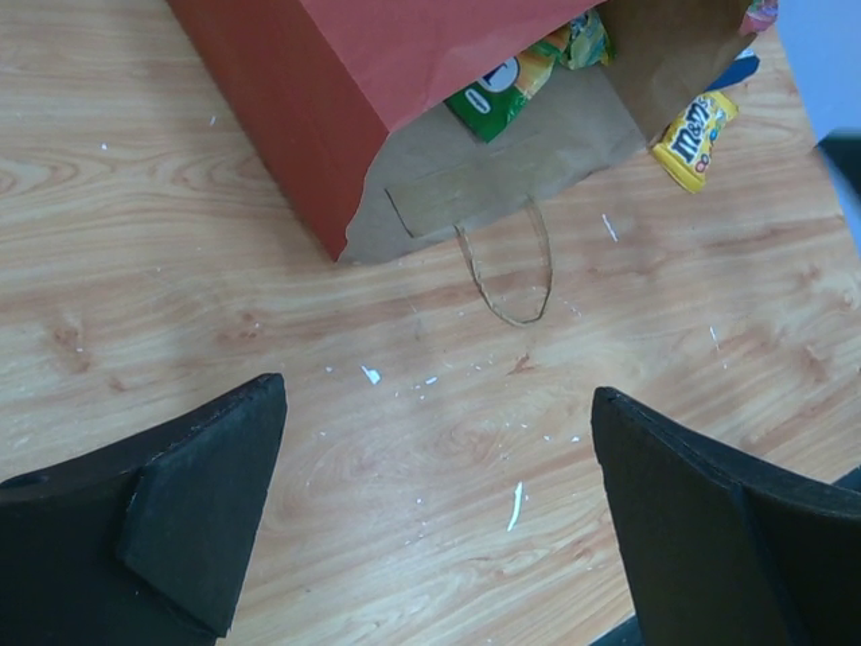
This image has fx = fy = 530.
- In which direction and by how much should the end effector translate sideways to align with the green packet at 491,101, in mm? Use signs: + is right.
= 35
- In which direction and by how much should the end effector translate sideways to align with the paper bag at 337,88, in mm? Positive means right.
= -44
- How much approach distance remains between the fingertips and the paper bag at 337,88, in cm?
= 12.9
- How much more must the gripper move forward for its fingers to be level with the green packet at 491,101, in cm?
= 31.8
